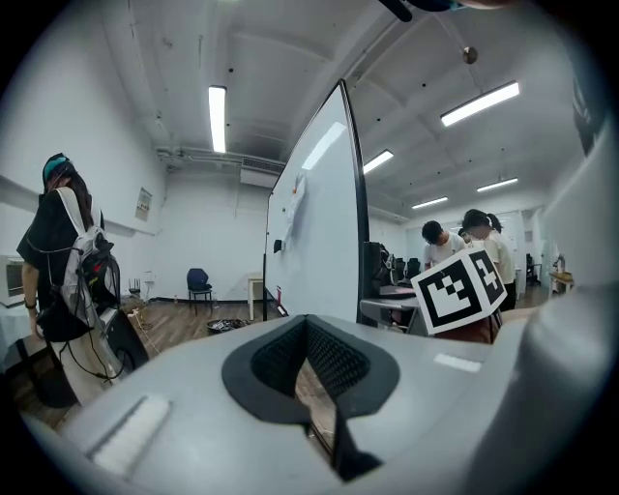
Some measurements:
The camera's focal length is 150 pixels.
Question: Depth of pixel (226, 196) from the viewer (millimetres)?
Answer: 2990 millimetres

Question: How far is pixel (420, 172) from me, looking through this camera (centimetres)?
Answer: 327.0 centimetres

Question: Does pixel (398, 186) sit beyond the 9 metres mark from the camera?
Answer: no

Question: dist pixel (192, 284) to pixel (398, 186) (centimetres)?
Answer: 605.4 centimetres

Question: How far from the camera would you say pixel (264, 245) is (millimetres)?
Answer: 3299 millimetres

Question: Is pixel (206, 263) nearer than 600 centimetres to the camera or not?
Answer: yes

